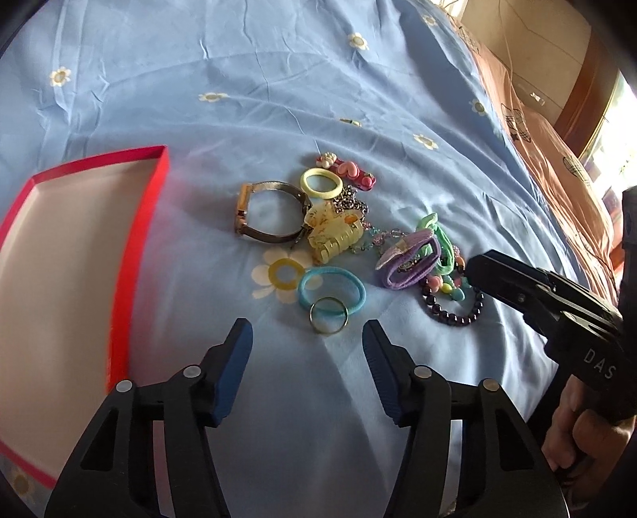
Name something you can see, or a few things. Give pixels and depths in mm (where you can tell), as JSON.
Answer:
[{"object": "small metal ring", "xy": [329, 315]}, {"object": "red tray", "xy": [120, 279], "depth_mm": 112}, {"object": "blue hair tie", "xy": [331, 292]}, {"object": "bed", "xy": [239, 80], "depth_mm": 309}]

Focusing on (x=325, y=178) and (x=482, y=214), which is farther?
(x=482, y=214)

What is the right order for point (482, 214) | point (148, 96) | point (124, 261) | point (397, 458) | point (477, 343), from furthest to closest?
1. point (148, 96)
2. point (482, 214)
3. point (477, 343)
4. point (124, 261)
5. point (397, 458)

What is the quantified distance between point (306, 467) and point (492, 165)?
22.77 inches

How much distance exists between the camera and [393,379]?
0.074 meters

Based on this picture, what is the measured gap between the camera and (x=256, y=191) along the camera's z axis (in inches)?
7.85

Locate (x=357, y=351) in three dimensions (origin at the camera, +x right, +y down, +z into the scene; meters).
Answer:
(0.029, 0.052, 0.135)

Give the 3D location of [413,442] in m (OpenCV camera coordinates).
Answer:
(0.027, 0.047, 0.046)

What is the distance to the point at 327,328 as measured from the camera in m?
0.142

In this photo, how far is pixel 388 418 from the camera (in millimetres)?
110

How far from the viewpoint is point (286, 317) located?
0.144m

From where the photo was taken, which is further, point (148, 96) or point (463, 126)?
point (463, 126)

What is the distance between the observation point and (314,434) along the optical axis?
102 mm

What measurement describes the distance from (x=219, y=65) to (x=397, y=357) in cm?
46.9

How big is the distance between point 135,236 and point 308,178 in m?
0.155

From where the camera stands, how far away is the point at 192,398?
0.207ft

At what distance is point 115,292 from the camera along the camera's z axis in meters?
0.106

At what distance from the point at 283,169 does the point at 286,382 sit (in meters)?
0.180
